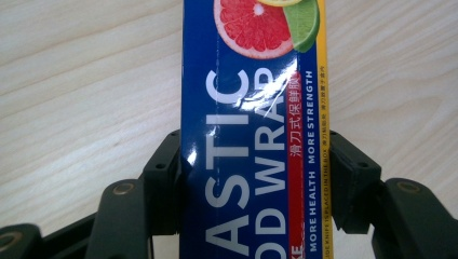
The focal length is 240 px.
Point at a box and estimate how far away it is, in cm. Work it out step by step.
Position in the image: (256, 210)
Edges: (182, 129), (328, 129)
Size in the image = 328 - 182 = 146 px
Actual size ~ 5.4 cm
Distance = focal length * actual size / size in the image = 240 * 5.4 / 146 = 8.9 cm
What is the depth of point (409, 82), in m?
0.155
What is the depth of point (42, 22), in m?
0.120
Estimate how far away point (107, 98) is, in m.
0.123
